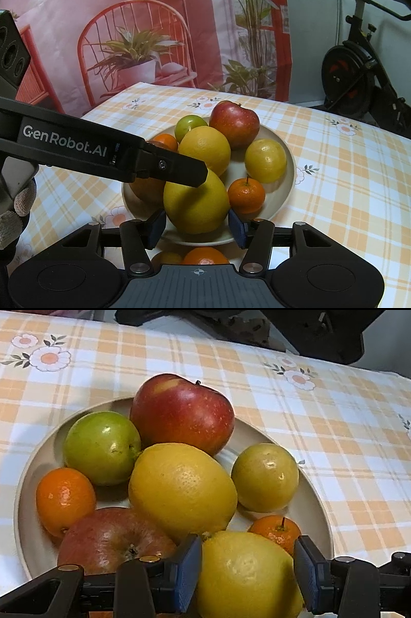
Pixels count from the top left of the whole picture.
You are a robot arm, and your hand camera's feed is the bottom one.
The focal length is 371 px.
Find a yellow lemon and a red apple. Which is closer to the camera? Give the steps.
Yellow lemon: pixel (249, 584), depth ≈ 14.9 cm
Red apple: pixel (182, 413), depth ≈ 21.8 cm
Compare the depths: 14.9 < 21.8
Closer to the camera: yellow lemon
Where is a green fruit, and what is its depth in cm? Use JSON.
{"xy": [102, 445], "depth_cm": 19.8}
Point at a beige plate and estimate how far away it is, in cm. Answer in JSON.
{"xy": [311, 502], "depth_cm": 25.9}
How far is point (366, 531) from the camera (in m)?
0.292
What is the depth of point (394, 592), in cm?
9.4
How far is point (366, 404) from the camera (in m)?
0.441
